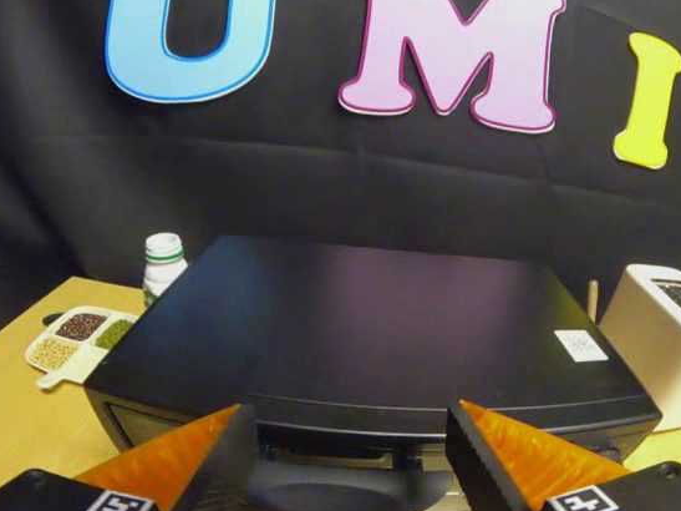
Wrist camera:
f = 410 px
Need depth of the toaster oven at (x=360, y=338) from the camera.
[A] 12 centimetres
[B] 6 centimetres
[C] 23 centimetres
C
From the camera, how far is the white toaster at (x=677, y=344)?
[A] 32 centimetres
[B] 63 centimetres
A
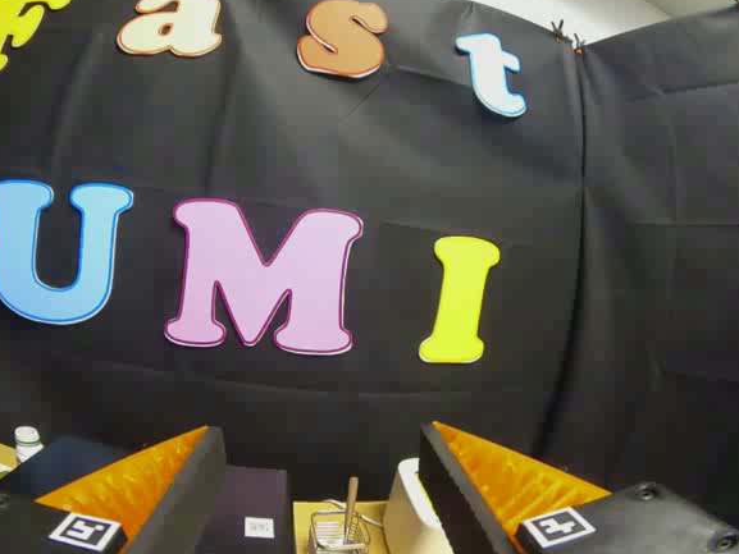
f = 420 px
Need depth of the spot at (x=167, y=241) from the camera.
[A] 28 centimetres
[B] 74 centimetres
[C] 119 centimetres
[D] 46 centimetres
B
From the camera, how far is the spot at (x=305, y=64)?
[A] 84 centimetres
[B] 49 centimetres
A
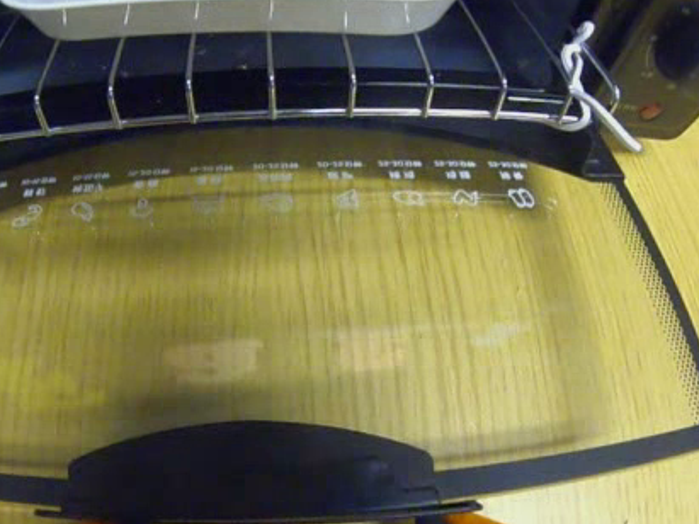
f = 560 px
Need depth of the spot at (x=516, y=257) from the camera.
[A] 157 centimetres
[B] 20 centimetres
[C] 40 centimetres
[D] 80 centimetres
B
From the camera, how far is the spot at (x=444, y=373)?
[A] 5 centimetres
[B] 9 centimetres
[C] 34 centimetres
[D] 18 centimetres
D
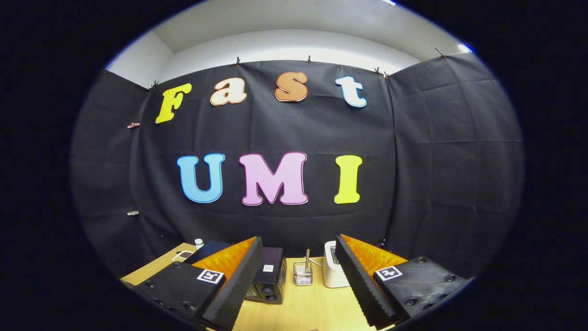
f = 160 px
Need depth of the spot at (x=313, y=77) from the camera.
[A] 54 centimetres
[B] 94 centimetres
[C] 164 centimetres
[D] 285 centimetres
B
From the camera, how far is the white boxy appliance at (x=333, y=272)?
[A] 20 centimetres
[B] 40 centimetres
B
